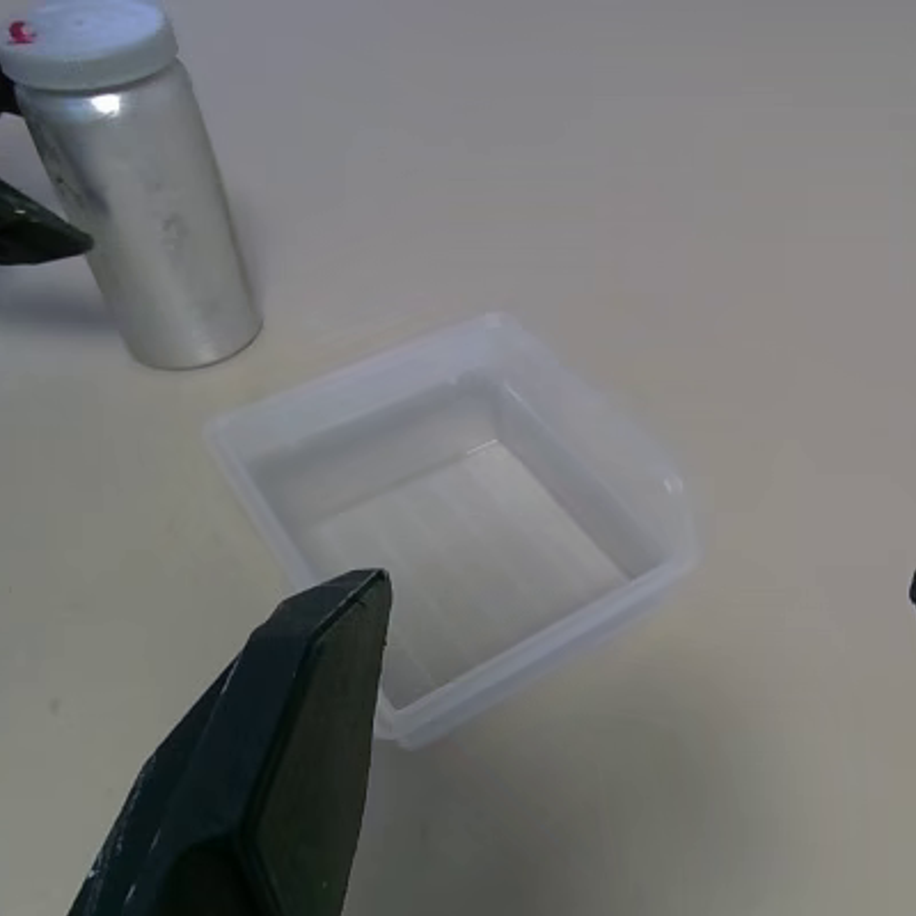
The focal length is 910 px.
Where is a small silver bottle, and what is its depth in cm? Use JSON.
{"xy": [104, 90], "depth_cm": 26.5}
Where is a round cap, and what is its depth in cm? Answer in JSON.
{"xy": [74, 44], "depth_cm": 26.0}
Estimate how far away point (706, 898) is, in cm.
21.3
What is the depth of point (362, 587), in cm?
11.6
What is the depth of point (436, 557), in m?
0.28
